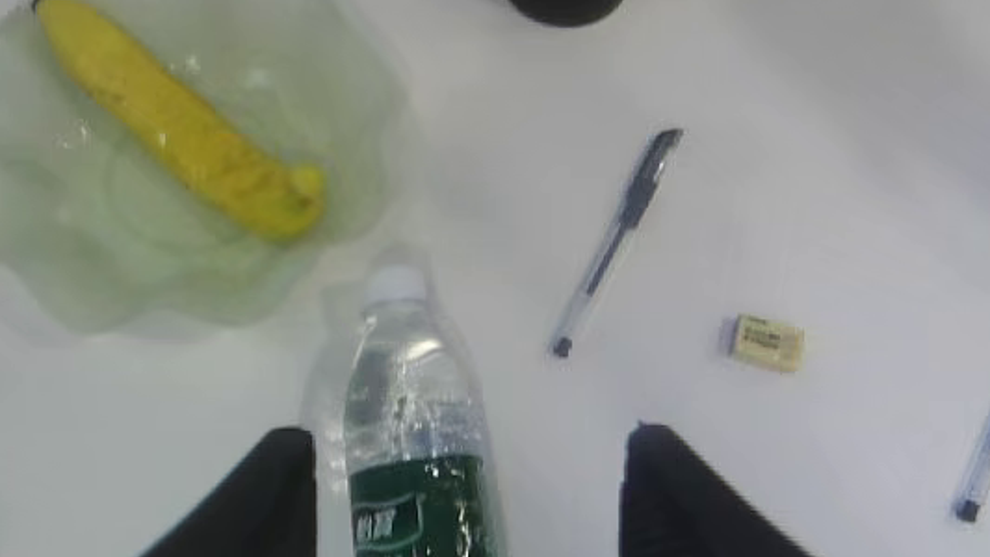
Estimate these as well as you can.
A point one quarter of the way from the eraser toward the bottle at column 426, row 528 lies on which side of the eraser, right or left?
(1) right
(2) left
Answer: (2) left
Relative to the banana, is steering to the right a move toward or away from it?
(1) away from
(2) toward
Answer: (1) away from
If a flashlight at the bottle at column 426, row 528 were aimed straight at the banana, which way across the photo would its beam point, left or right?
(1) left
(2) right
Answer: (1) left
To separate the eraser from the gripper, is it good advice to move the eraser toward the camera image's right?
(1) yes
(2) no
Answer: (1) yes
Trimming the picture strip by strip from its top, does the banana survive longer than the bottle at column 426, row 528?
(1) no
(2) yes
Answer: (1) no
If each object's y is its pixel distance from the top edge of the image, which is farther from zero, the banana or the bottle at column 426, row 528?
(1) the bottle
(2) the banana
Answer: (1) the bottle
